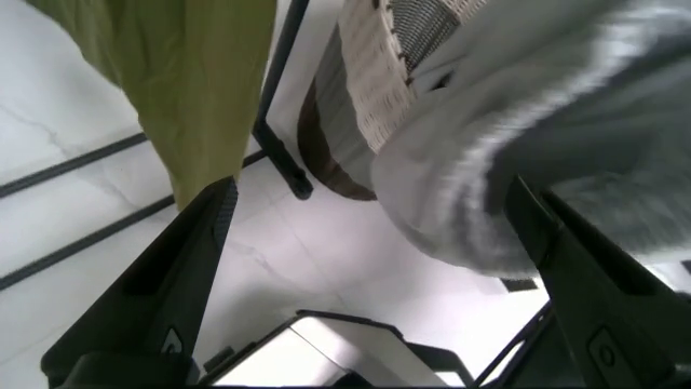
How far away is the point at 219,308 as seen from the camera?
2.135ft

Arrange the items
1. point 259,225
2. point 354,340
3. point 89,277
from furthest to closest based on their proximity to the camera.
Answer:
point 259,225, point 89,277, point 354,340

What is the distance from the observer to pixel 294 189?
76.2cm

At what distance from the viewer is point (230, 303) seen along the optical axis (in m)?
0.66

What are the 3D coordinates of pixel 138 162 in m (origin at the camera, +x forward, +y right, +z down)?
(0.675, -0.398, -0.061)

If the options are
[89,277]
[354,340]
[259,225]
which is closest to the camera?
[354,340]

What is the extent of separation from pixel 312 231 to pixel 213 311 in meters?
0.26

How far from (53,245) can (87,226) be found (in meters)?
0.06

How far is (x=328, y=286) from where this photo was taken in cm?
74.7

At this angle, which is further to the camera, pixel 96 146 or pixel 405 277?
pixel 405 277

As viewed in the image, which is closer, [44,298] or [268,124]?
[44,298]

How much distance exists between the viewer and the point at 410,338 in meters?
0.78

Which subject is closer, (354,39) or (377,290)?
(354,39)

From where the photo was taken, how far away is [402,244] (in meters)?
0.85

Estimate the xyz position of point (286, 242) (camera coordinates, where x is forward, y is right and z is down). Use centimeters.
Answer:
(74.2, -12.0, 10.3)

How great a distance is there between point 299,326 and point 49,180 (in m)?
0.52

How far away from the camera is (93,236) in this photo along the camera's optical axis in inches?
23.55

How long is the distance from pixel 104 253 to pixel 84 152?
0.20 metres

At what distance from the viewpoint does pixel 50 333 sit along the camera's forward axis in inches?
21.22

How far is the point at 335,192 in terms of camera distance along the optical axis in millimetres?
821

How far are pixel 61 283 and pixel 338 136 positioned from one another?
52.1 cm

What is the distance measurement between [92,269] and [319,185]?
0.46 meters

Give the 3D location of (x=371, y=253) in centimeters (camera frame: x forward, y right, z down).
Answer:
(80.9, 6.6, 13.8)
